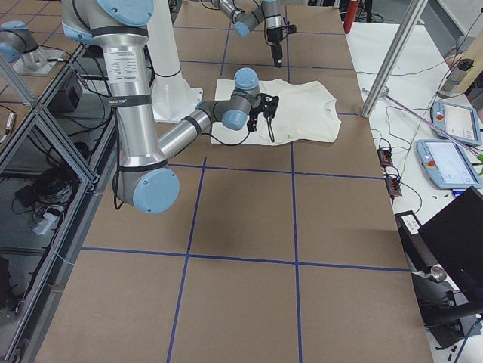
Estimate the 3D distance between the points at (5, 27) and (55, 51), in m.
0.282
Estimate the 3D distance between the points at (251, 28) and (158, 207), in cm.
106.9
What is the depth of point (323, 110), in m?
1.468
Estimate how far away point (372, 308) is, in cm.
92.0
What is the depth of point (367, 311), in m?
0.914
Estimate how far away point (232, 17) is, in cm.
140.0
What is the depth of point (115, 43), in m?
0.582
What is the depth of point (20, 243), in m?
1.804
